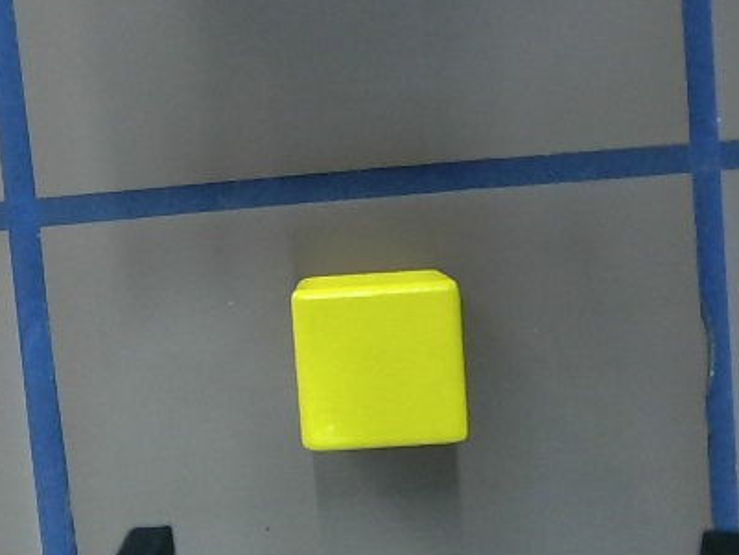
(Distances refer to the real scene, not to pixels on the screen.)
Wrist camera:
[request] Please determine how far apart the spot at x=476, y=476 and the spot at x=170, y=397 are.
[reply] about 11.0 centimeters
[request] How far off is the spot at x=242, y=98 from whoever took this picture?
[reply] about 29.0 centimeters
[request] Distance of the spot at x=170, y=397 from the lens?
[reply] about 29.5 centimeters
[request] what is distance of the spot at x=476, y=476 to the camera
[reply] about 30.1 centimeters
